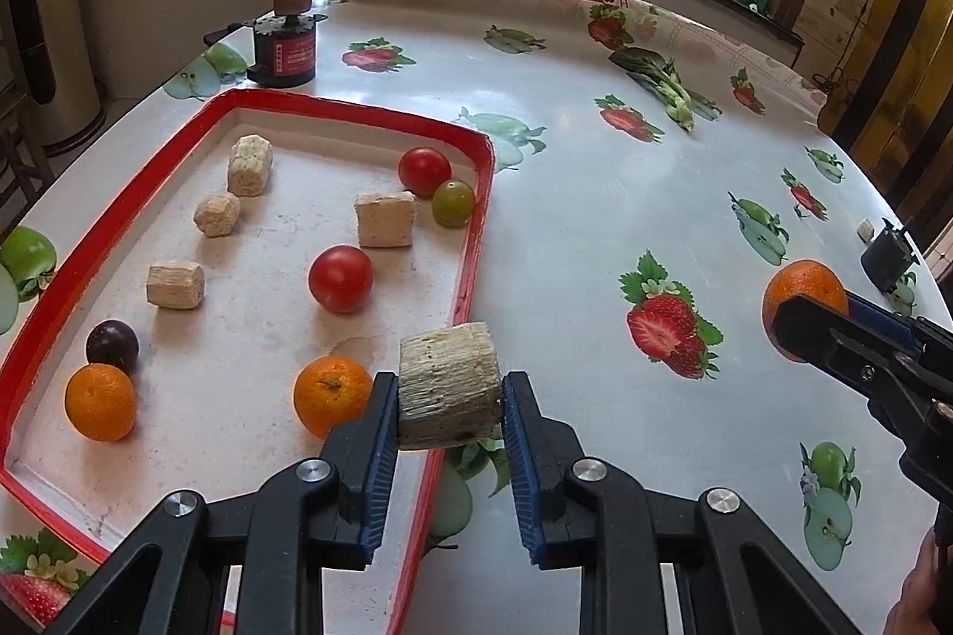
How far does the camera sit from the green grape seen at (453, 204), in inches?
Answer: 10.3 inches.
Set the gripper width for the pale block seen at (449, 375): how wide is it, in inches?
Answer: 1.1 inches wide.
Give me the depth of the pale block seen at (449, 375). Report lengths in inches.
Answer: It's 4.6 inches away.
